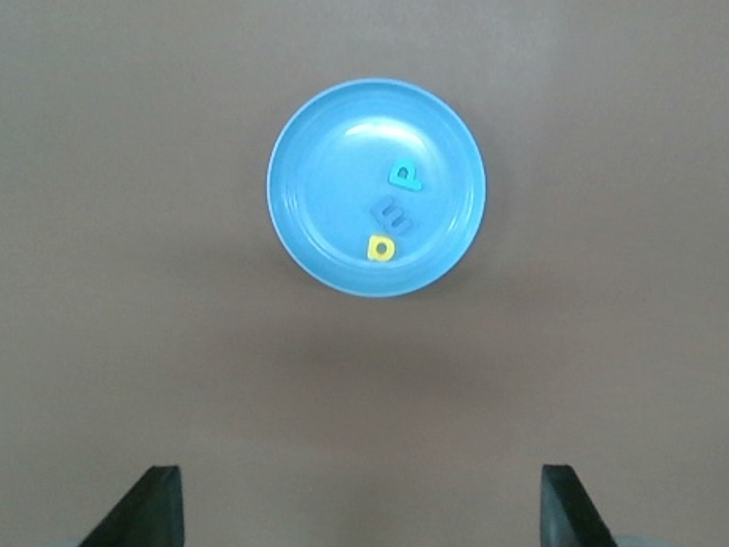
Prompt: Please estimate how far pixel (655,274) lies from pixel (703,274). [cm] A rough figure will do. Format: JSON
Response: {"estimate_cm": 5}

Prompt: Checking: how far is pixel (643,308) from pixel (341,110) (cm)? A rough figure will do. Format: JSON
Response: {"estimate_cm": 35}

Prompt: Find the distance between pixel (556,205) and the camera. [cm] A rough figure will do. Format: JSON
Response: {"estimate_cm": 57}

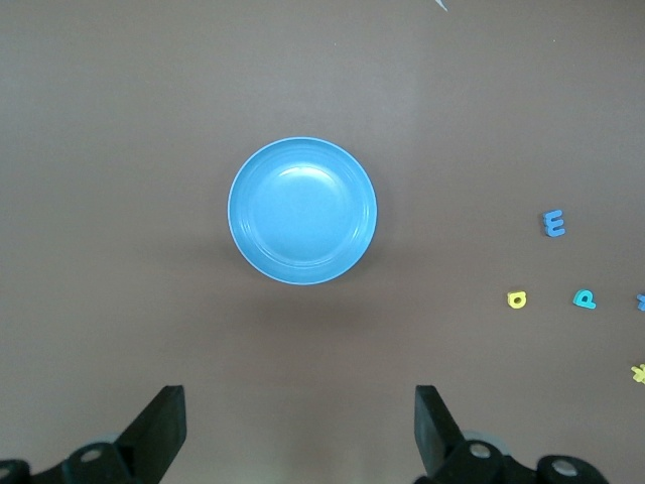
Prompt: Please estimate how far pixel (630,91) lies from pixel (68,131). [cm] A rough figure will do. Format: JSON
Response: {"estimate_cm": 75}

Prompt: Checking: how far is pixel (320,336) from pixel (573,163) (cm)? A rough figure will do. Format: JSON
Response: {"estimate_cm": 43}

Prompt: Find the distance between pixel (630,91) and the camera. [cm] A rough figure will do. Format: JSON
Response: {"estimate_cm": 52}

